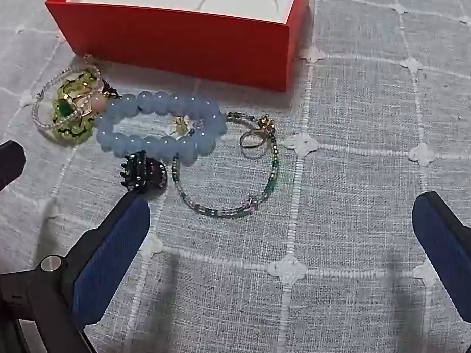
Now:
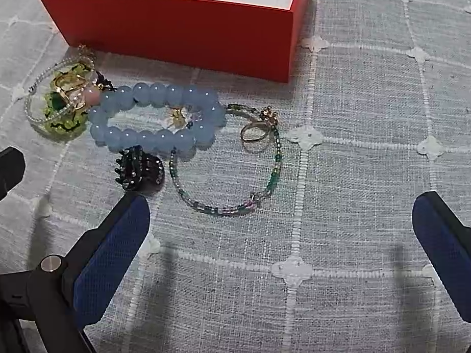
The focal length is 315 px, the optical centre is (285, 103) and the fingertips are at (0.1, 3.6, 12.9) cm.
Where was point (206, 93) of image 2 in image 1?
[207, 102]
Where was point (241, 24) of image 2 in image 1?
[241, 37]
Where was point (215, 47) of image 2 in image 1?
[216, 58]
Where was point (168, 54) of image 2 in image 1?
[171, 65]
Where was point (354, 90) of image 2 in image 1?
[348, 99]
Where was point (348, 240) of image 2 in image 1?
[341, 242]
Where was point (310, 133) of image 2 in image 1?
[305, 140]
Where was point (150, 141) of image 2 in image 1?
[154, 146]
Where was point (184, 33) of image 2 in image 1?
[187, 44]
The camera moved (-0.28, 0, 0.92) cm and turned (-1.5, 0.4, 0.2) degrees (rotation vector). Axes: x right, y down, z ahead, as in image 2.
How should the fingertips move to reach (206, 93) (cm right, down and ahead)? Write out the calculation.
In image 1: (207, 102)
Lens distortion: small
With the camera's turn undone = (207, 102) rotated by (1.5, -0.4, -0.2) degrees = (205, 94)
Parallax in x = 205 - 206 = -1 px, too small to triangulate
Depth by eye ≈ 18.1 cm
Right of the camera ≈ -4.7 cm
Down from the camera ≈ -0.6 cm
Offset = (right, down, depth) - fingertips = (-4.7, -0.6, 18.1) - (0.1, 3.6, 12.9) = (-4.8, -4.2, 5.2) cm
Between the fingers? no
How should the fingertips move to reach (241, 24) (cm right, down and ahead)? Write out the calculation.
In image 1: (241, 37)
Lens distortion: small
With the camera's turn undone = (241, 37) rotated by (1.5, -0.4, -0.2) degrees = (238, 28)
Parallax in y = 28 - 24 = 4 px, too small to triangulate
Depth by eye ≈ 15.6 cm
Right of the camera = (x - centre x) · depth / focal length = (241 - 285) · 15.6 / 315 = -2.2 cm
Down from the camera = (y - centre y) · depth / focal length = (24 - 103) · 15.6 / 315 = -3.9 cm
Offset = (right, down, depth) - fingertips = (-2.2, -3.9, 15.6) - (0.1, 3.6, 12.9) = (-2.3, -7.5, 2.7) cm
Between the fingers? no
